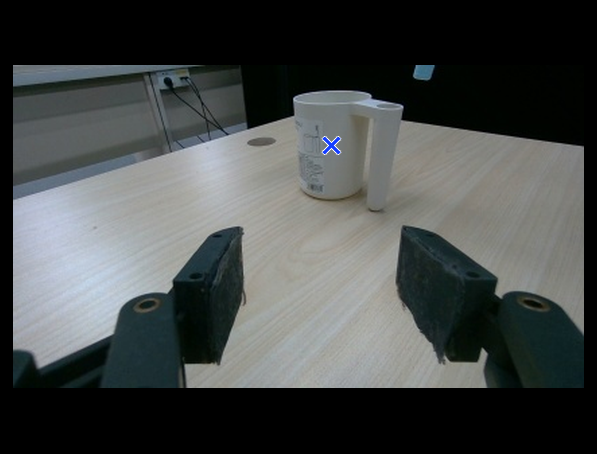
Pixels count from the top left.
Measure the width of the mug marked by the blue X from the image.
9 cm
